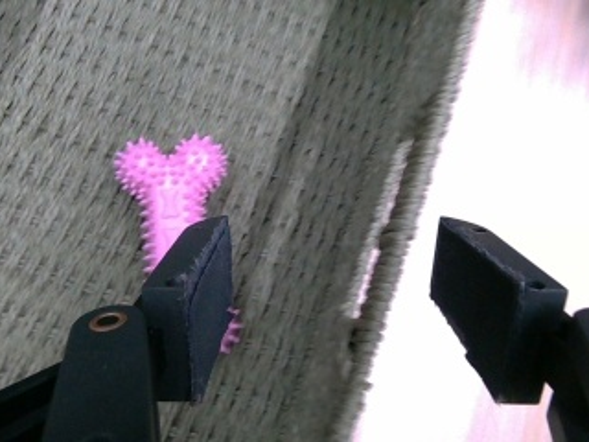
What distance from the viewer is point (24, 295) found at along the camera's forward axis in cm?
22.0

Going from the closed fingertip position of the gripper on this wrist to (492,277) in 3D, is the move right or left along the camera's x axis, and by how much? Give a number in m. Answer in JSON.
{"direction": "right", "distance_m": 0.028}

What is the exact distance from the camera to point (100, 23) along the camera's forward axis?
24.9 centimetres

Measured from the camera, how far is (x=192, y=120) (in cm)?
24.4

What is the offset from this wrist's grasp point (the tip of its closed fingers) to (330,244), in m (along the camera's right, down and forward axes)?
(0.011, 0.006, 0.129)

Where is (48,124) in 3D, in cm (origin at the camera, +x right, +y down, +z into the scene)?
(-14.6, -5.7, 23.7)

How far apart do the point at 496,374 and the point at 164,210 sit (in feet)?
0.559

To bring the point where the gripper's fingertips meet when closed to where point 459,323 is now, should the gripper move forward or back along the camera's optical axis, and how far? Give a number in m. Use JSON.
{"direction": "back", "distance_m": 0.023}

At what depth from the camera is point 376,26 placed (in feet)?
0.879

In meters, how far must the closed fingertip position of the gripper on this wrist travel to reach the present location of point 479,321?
0.044

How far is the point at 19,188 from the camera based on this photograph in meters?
0.228

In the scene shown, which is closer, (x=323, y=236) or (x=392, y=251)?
(x=392, y=251)

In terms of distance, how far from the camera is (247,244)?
0.772 feet

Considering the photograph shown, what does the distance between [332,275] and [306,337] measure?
0.039 metres

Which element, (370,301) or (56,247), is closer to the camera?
(370,301)

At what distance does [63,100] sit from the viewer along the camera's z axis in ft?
0.785

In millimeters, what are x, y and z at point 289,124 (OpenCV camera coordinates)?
(-3, -60, 250)

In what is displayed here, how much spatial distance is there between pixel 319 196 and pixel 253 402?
125 millimetres

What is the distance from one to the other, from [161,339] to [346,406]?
2.70 inches

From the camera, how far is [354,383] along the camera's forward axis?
11.8 centimetres

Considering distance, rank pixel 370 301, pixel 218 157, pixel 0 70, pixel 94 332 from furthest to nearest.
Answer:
1. pixel 0 70
2. pixel 218 157
3. pixel 370 301
4. pixel 94 332

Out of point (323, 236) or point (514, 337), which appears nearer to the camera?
point (514, 337)

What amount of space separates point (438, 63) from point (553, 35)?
0.211 meters

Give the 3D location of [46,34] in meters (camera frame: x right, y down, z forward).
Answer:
(-0.152, -0.115, 0.244)

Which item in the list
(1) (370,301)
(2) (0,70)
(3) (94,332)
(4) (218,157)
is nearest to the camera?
(3) (94,332)

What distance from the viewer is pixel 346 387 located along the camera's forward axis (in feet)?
0.397

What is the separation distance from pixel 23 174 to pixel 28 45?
0.266 ft
